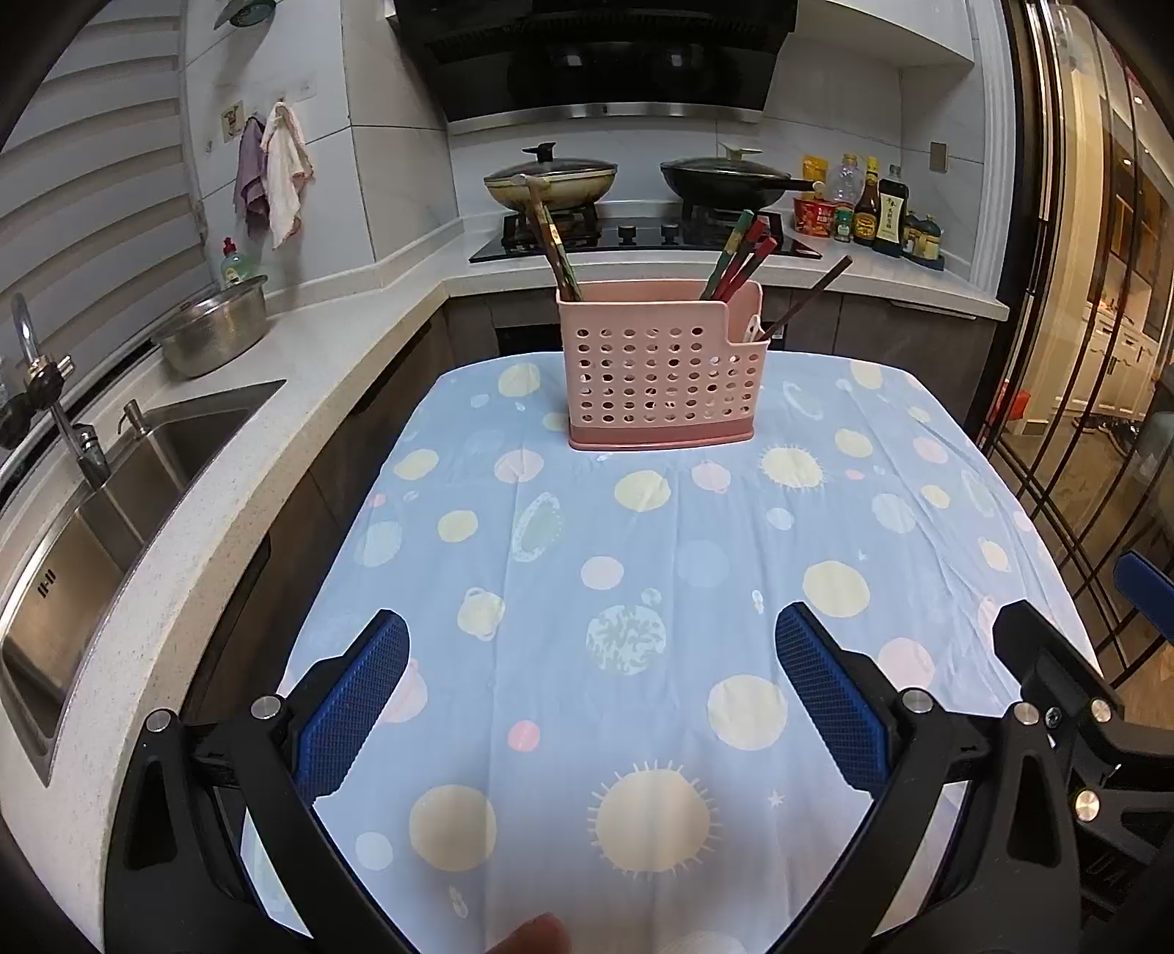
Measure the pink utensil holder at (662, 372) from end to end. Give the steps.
Real span ~ 15.9 cm
Endpoints: (660, 279), (670, 448)
Apparent span = sqrt((670 - 660)**2 + (448 - 279)**2) = 169 px
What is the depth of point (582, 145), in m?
1.050
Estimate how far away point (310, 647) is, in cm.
27.1
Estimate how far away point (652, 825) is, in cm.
18.4
